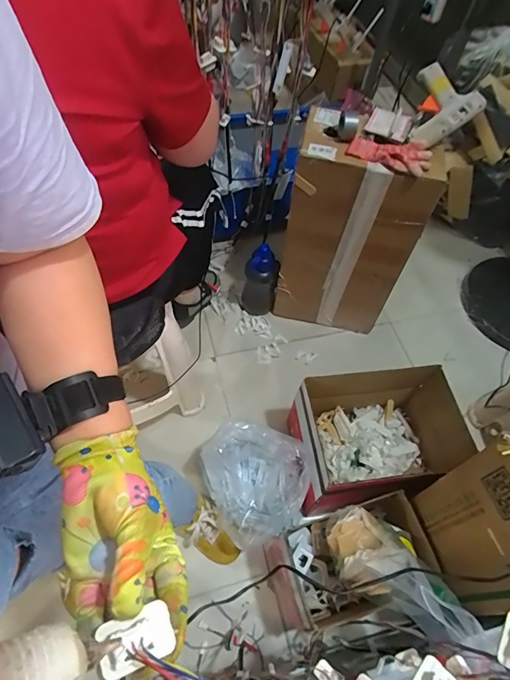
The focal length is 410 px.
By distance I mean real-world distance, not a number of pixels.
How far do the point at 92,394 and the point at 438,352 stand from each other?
1.340m

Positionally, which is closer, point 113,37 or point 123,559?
point 123,559

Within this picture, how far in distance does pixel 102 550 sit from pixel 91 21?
1.628 feet

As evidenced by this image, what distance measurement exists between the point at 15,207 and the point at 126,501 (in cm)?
20.2

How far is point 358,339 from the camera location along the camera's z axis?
134.4cm

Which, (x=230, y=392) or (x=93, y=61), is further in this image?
(x=230, y=392)

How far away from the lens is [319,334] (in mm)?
1340

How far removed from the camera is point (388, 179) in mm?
898

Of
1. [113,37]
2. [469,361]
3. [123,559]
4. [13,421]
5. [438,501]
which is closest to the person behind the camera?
[123,559]

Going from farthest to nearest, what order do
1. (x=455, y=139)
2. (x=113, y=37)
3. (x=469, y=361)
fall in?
1. (x=455, y=139)
2. (x=469, y=361)
3. (x=113, y=37)

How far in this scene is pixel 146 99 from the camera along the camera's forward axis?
46.7 centimetres

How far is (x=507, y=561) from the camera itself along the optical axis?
0.616 meters

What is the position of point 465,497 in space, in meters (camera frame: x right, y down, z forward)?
(0.350, 0.262, 0.686)

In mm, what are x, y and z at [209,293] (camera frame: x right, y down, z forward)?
(-149, -153, 1353)

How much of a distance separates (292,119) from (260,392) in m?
0.801

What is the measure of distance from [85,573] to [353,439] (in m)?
0.895

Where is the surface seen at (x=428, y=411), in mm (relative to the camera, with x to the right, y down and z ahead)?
(456, 188, 1084)

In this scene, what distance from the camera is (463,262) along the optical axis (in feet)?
5.651

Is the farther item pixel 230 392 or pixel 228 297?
pixel 228 297

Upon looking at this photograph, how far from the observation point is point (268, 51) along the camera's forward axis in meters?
1.008

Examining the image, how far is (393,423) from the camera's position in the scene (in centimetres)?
115.1

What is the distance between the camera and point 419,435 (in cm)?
112.3

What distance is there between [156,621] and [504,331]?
1.547m
